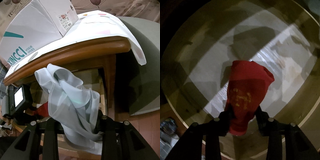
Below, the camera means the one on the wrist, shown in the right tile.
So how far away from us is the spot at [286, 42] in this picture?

13.8 centimeters

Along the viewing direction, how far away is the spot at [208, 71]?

15.6 centimeters

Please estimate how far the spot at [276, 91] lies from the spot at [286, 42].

11.7 centimeters

